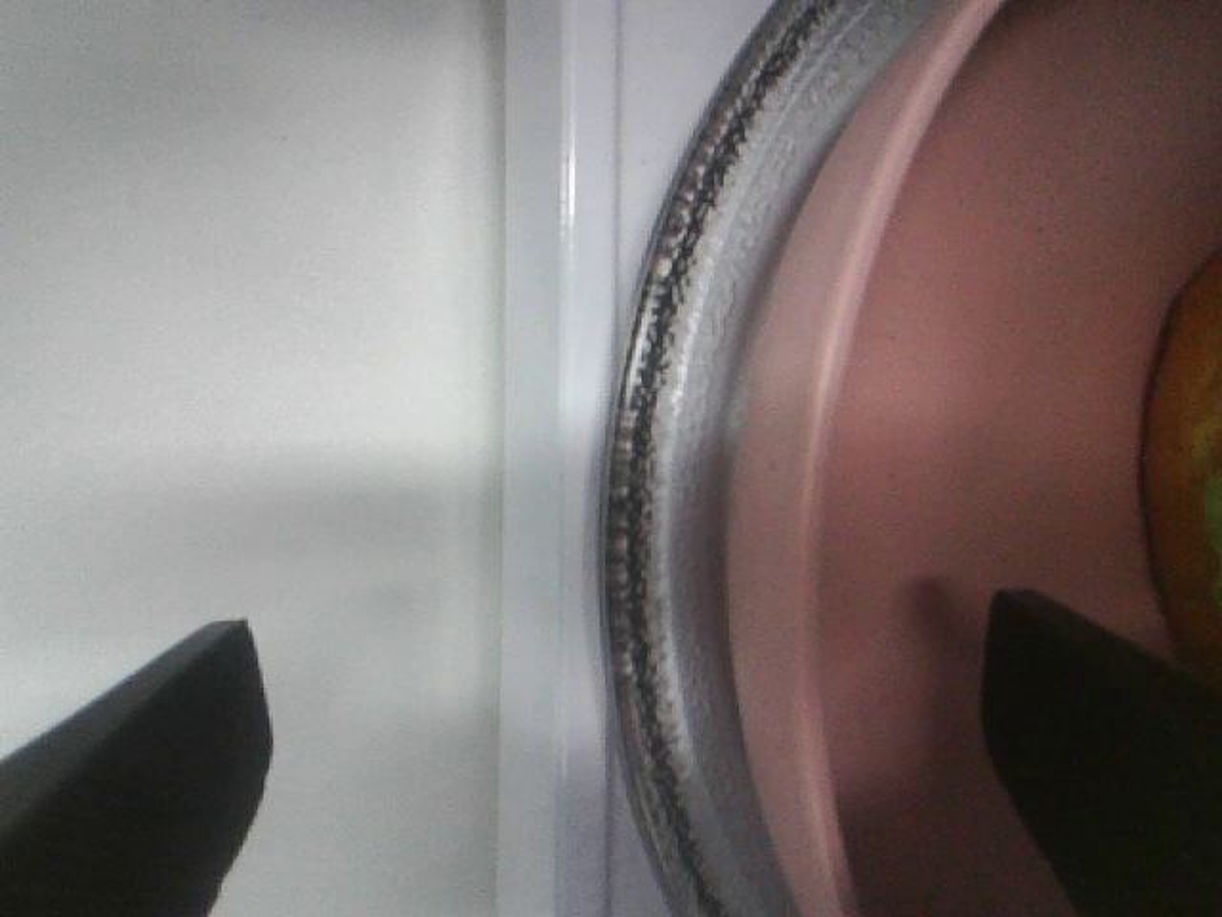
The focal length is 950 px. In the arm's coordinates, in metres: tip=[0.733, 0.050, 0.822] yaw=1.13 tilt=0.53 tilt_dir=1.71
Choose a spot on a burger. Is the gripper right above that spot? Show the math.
Burger: at (1194, 459)
Spot straight below the gripper: (564, 641)
Gap right in the image ≈ 0.089 m
Gap up in the image ≈ 0.024 m
Image right, in the arm's axes = (cos(yaw), sin(yaw)) = (cos(1.13), sin(1.13)) = (0.427, 0.904)
Image up, in the arm's axes = (-sin(yaw), cos(yaw)) = (-0.904, 0.427)
Move = gap right × image right + gap up × image up = 0.089 × (0.427, 0.904) + 0.024 × (-0.904, 0.427) = (0.016, 0.091) m
Target = tip + move = (0.733, 0.050) + (0.016, 0.091) = (0.749, 0.141) m
Distance to move = √(0.016² + 0.091²) = 0.092 m
Lined up (within 0.02 m)? 0.092 ≥ 0.02, so no
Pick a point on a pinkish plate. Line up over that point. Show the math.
Pinkish plate: at (917, 383)
Spot straight below the gripper: (564, 641)
Gap right in the image ≈ 0.052 m
Gap up in the image ≈ 0.035 m
Image right, in the arm's axes = (cos(yaw), sin(yaw)) = (cos(1.13), sin(1.13)) = (0.427, 0.904)
Image up, in the arm's axes = (-sin(yaw), cos(yaw)) = (-0.904, 0.427)
Move = gap right × image right + gap up × image up = 0.052 × (0.427, 0.904) + 0.035 × (-0.904, 0.427) = (-0.009, 0.062) m
Target = tip + move = (0.733, 0.050) + (-0.009, 0.062) = (0.724, 0.112) m
Distance to move = √((-0.009)² + 0.062²) = 0.063 m
Lined up already (within 0.02 m)? 0.063 ≥ 0.02, so no
